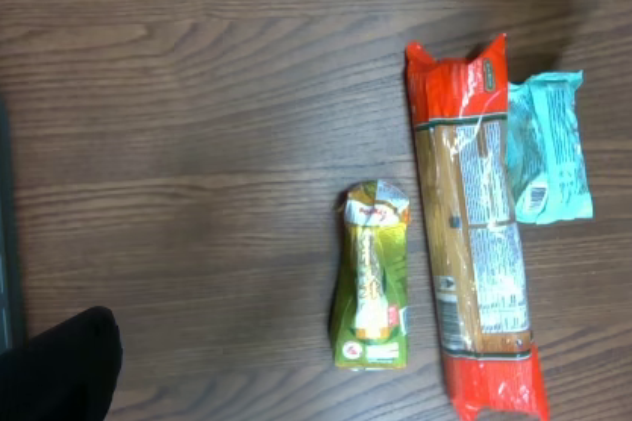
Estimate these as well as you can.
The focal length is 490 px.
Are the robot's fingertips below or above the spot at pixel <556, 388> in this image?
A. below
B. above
B. above
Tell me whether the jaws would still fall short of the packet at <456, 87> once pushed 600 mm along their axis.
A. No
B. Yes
A. No
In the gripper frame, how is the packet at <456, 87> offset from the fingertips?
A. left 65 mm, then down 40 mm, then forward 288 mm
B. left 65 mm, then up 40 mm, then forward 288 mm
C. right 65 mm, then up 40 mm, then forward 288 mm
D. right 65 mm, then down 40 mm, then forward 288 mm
D. right 65 mm, then down 40 mm, then forward 288 mm
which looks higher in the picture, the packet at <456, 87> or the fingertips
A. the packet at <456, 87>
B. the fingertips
A. the packet at <456, 87>
